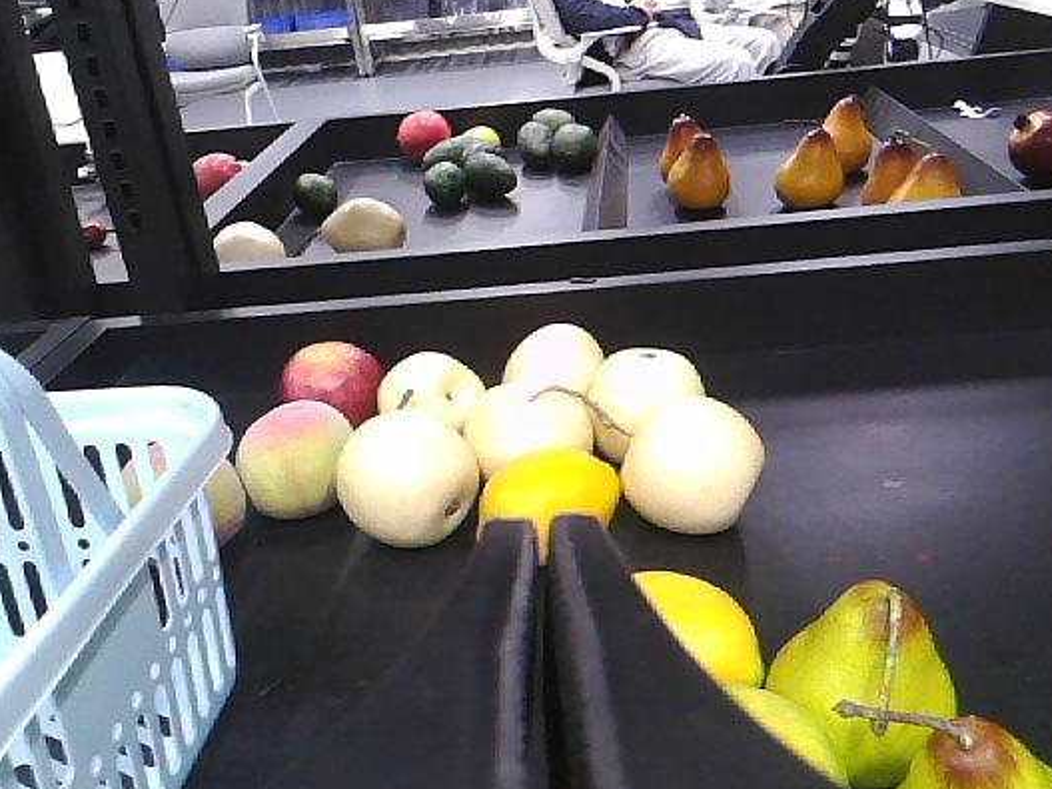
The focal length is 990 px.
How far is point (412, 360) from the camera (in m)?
0.69
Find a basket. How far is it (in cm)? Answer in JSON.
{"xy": [70, 664], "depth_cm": 34.6}
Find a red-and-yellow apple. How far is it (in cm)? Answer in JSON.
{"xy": [288, 452], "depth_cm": 62.6}
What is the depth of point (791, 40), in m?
2.41
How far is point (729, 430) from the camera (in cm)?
56.5
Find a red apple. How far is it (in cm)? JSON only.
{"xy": [1047, 138], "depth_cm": 108.8}
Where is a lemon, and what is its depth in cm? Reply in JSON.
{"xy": [705, 618], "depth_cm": 43.9}
